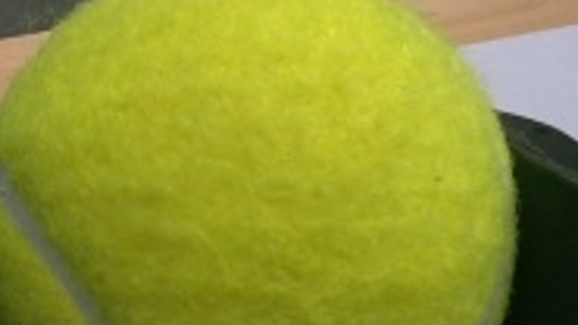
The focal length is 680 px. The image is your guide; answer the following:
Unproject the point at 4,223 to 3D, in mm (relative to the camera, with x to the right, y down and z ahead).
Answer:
(-35, 7, 80)

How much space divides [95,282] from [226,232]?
0.017 metres

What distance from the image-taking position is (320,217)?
7.3cm

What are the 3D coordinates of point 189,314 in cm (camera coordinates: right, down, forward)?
(-1.1, 1.7, 7.2)

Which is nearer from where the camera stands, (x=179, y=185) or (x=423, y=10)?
(x=179, y=185)

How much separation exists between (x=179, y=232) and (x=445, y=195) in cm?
3.0

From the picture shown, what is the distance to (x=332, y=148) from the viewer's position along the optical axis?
7.4 centimetres

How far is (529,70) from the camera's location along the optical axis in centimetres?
38.9

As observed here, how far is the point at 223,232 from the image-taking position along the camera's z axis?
7.2cm

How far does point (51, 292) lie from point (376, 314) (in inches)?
1.48

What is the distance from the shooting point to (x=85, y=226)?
7.4 centimetres

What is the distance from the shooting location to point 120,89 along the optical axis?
0.246 feet

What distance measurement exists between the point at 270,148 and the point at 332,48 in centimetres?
1.4

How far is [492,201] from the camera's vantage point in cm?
8.6

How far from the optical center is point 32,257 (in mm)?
78

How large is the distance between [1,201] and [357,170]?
0.044m

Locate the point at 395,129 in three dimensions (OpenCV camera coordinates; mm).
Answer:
(11, -3, 78)

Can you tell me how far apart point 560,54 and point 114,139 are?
0.370 metres

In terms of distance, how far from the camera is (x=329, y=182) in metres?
0.073
